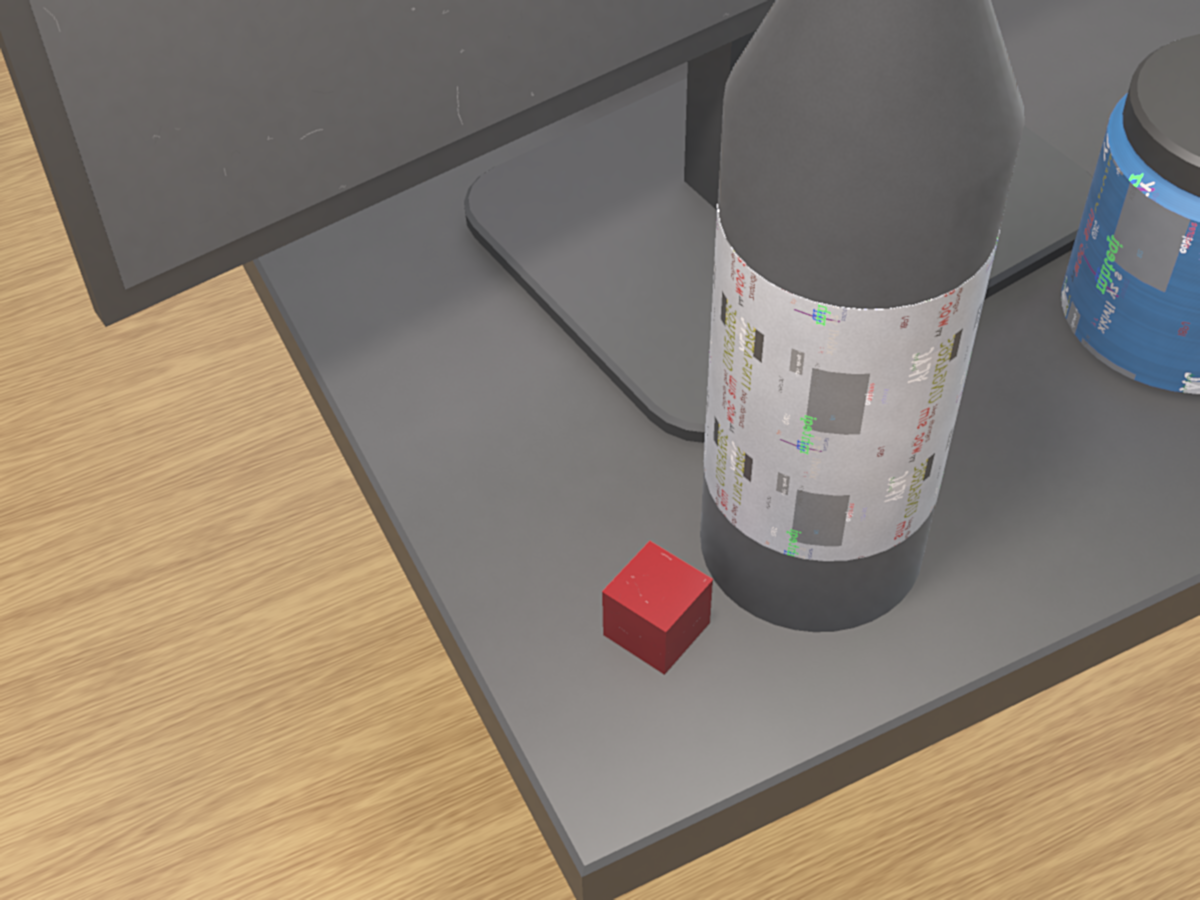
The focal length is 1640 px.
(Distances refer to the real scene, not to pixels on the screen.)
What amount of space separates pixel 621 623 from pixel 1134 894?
34.62 inches

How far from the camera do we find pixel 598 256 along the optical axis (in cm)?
63.7

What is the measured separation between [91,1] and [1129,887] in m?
1.09

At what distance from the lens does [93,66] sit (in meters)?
0.43

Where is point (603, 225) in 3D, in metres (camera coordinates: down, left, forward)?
(-0.089, -0.001, 0.648)

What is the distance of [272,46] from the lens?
457 millimetres

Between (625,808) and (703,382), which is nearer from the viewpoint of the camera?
(625,808)

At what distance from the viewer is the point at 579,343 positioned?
615 millimetres

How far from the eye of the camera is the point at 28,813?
130.9 cm

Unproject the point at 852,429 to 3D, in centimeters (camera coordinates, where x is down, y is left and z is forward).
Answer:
(-0.6, -7.0, 45.8)

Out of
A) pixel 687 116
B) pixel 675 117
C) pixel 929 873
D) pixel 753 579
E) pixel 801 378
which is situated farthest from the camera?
pixel 929 873

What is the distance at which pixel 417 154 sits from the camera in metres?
0.52

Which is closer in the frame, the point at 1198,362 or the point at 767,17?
the point at 767,17

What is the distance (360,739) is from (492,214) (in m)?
0.79

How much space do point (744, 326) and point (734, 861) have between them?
2.955 ft

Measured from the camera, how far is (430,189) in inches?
26.69

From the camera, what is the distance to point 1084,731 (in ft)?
4.41
